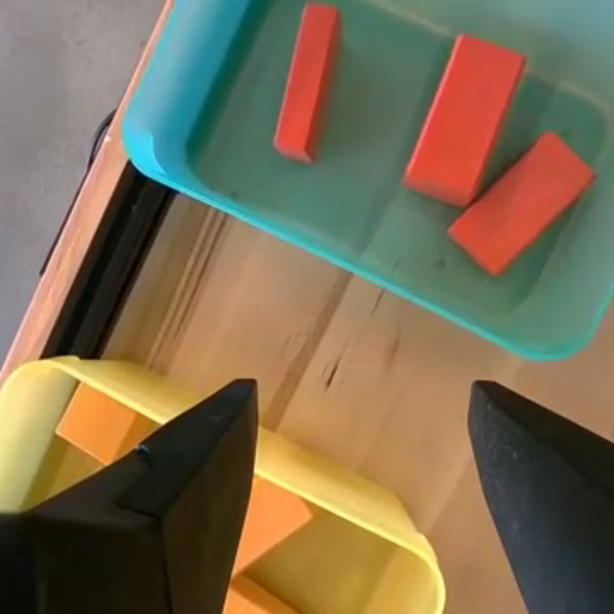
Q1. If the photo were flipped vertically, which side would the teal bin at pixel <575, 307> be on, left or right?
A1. right

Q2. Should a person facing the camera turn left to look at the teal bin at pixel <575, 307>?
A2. yes

